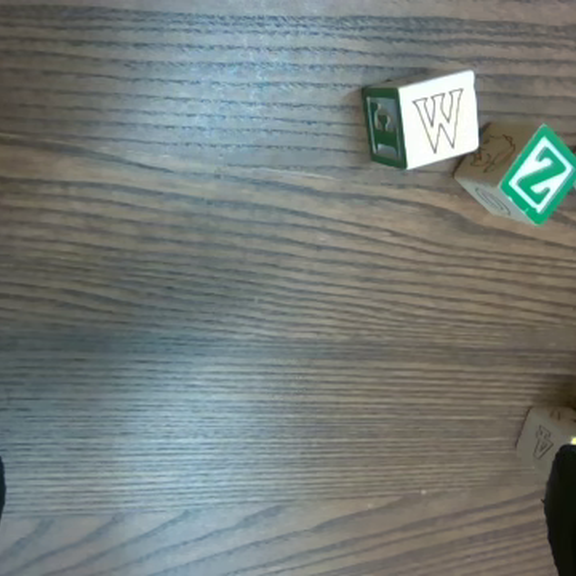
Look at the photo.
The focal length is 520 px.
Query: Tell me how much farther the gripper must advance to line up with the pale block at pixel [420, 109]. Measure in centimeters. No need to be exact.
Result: 12 centimeters
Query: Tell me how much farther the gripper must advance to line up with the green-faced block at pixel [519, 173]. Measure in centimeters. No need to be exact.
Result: 13 centimeters
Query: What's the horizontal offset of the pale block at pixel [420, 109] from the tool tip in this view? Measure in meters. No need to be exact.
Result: 0.05 meters right
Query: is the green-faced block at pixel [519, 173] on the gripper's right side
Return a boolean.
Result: true
